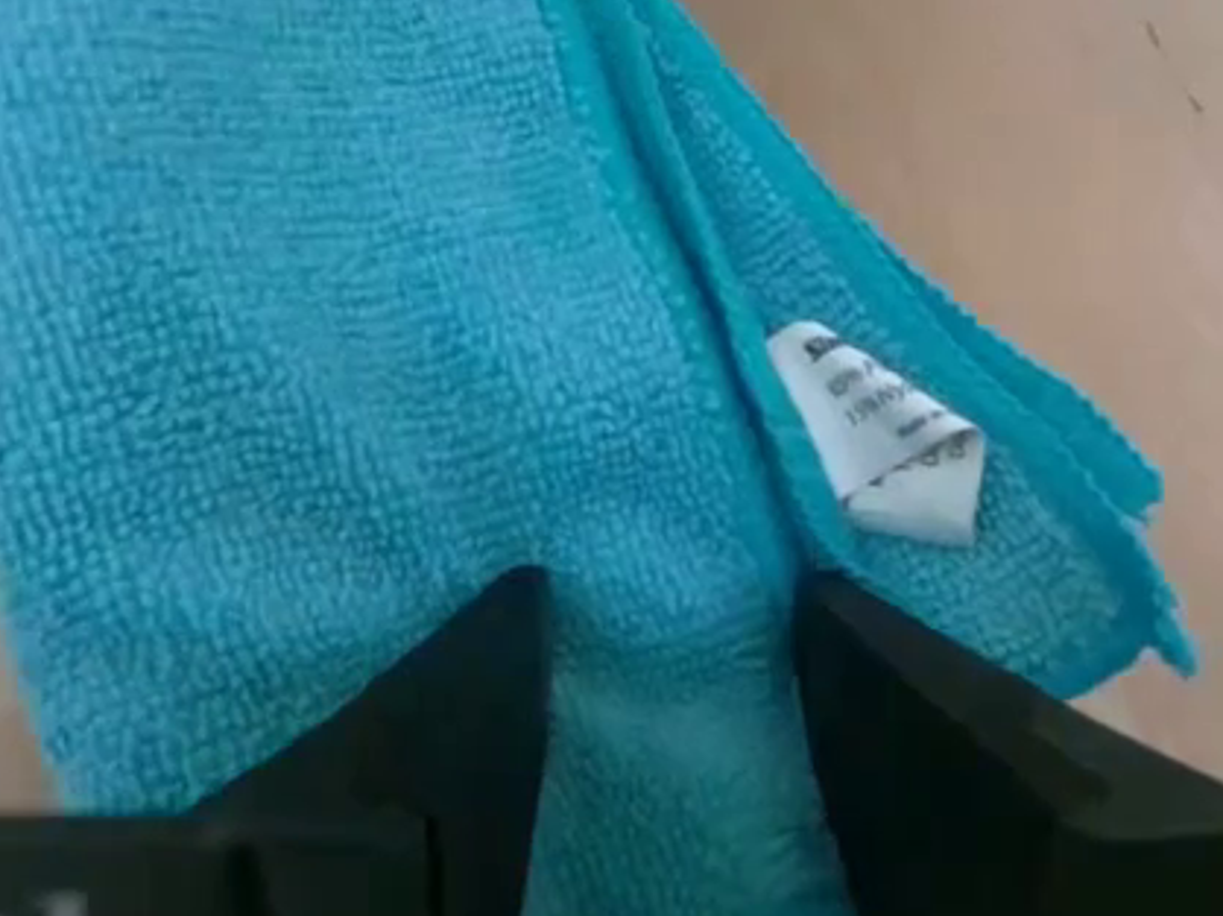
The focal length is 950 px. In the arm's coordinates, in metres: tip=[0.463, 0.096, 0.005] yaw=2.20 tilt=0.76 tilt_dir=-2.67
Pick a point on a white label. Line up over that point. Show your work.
White label: at (882, 440)
Going straight down, the gripper lands at: (699, 617)
Error right in the picture ≈ 0.021 m
Error up in the picture ≈ 0.020 m
Picture right, in the arm's axes = (cos(yaw), sin(yaw)) = (cos(2.20), sin(2.20)) = (-0.589, 0.808)
Picture up, in the arm's axes = (-sin(yaw), cos(yaw)) = (-0.808, -0.589)
Move = error right · picture right + error up · picture up = 0.021 · (-0.589, 0.808) + 0.020 · (-0.808, -0.589) = (-0.029, 0.005) m
New position = tip + move = (0.463, 0.096) + (-0.029, 0.005) = (0.434, 0.101) m
Distance to move = √((-0.029)² + 0.005²) = 0.029 m
Lined up already (within 0.02 m)? 0.029 ≥ 0.02, so no
